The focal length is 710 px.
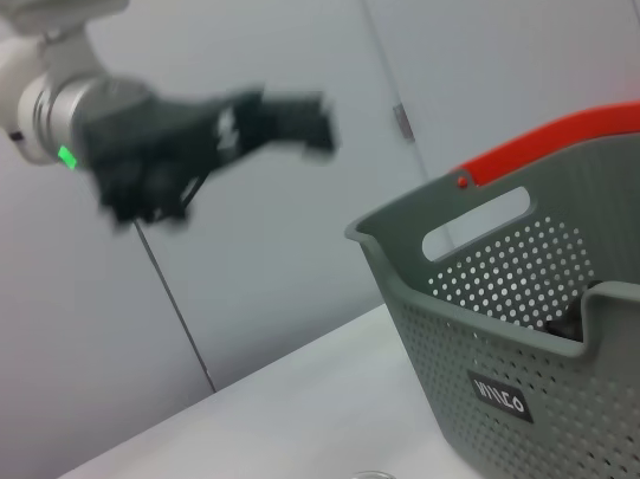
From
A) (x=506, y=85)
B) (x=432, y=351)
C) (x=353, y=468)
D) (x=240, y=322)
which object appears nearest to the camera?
(x=432, y=351)

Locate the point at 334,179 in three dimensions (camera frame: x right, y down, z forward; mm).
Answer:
(18, -77, 915)

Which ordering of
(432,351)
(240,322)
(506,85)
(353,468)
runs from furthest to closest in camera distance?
(240,322), (506,85), (353,468), (432,351)

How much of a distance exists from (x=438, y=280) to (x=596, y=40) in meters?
0.245

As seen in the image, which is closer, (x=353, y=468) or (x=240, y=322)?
(x=353, y=468)

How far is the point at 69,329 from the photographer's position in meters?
0.859

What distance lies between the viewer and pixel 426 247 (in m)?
0.962

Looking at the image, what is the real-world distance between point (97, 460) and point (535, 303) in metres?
0.518

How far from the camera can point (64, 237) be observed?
0.837 metres

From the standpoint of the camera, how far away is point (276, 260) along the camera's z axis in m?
0.914

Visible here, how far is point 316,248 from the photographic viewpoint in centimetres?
92.6

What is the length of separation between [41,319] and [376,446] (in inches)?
17.73

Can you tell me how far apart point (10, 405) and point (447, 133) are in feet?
2.031

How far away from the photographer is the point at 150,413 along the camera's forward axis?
35.60 inches

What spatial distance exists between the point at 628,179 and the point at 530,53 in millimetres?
165

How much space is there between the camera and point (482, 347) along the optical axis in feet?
1.346

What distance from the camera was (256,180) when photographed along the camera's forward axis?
0.889 m

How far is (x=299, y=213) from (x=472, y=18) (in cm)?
31.6

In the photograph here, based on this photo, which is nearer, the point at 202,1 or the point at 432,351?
the point at 432,351

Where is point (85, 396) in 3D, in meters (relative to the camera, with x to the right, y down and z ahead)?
(-0.286, 0.192, 0.879)

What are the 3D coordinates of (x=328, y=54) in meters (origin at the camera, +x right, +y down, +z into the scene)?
(0.010, -0.228, 0.881)

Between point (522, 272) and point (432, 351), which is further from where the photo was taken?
point (522, 272)

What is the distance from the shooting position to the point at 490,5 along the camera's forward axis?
2.330 ft
